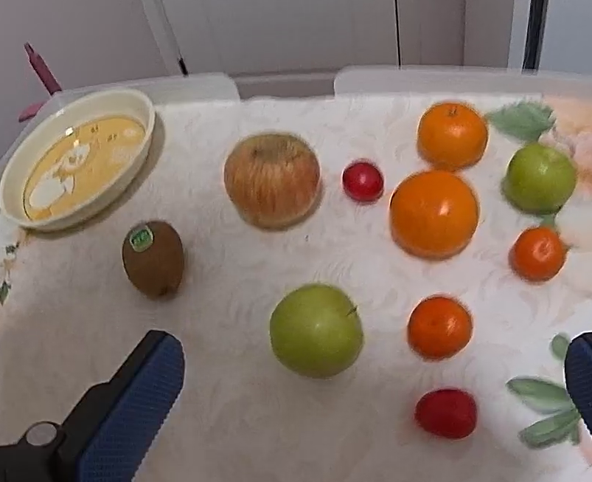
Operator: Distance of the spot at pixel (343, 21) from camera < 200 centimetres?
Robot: yes
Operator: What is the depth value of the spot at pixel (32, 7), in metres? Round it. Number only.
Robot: 0.88
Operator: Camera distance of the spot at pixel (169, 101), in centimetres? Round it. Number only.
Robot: 48
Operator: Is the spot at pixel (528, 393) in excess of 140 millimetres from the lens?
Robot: yes
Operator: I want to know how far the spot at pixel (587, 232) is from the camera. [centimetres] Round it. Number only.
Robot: 28
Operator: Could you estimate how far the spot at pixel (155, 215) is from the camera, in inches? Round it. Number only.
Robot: 15
